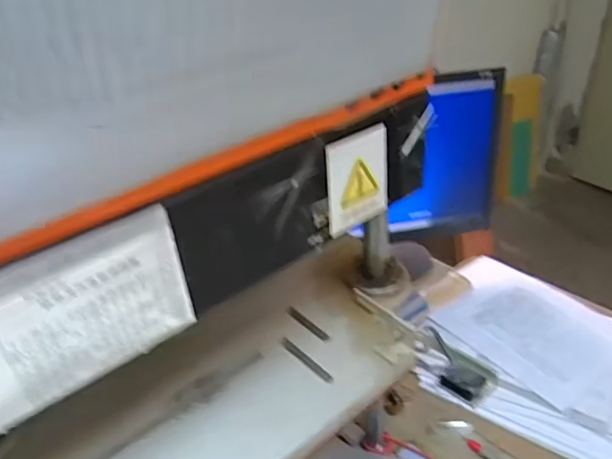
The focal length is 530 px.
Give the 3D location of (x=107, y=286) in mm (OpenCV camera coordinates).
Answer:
(-91, 26, 249)

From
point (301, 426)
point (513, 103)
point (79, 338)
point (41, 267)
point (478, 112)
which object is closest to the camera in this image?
point (41, 267)

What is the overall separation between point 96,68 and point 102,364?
150 mm

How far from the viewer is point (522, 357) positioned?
787 millimetres

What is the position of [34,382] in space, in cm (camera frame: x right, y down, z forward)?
(-12.1, 6.8, 24.4)

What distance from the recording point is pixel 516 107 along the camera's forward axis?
106.19 inches

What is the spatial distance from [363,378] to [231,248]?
0.623 feet

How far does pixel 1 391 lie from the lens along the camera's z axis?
23.5 centimetres

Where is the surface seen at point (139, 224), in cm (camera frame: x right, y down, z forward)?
(-7.6, -0.2, 24.7)

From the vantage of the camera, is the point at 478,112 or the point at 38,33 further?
the point at 478,112

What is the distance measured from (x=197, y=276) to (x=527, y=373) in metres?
0.645

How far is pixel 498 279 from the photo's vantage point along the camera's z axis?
949mm

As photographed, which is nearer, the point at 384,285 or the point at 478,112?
the point at 384,285

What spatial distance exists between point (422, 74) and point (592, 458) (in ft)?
1.946

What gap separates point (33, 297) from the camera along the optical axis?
8.97 inches

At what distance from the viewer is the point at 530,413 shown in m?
0.718

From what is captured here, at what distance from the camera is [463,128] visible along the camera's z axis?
0.928 metres

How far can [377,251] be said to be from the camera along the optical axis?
0.499 metres

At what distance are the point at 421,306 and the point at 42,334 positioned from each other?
2.359ft

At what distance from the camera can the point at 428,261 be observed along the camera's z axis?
1012mm

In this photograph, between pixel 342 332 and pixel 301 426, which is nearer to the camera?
pixel 301 426

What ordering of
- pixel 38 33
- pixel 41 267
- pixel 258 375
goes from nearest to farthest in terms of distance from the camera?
pixel 38 33 < pixel 41 267 < pixel 258 375

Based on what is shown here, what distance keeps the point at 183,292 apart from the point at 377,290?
11.12 inches
